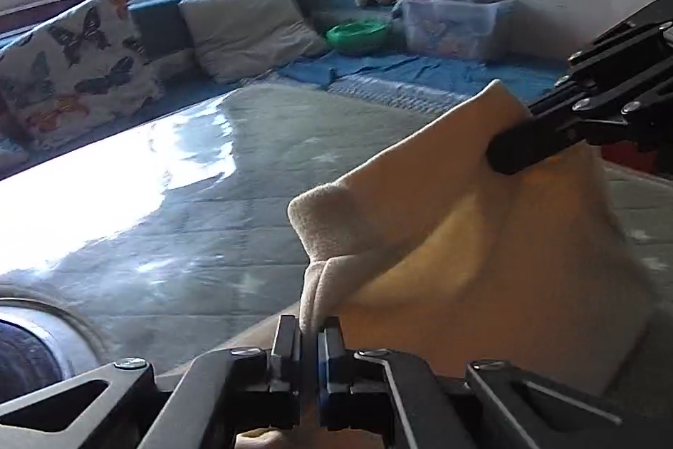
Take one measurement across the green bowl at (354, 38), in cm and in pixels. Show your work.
Actual size ~ 26.7 cm
Edge pixels: (325, 37), (387, 37)
Size in pixels = 387 - 325 = 62 px
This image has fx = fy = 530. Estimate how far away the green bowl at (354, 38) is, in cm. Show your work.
Depth = focal length * actual size / size in pixels = 530 * 26.7 / 62 = 228.2 cm
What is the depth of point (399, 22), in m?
2.18
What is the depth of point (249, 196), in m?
0.47
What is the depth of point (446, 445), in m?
0.07
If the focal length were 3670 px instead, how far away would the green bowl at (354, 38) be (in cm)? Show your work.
Depth = focal length * actual size / size in pixels = 3670 * 26.7 / 62 = 1580.5 cm
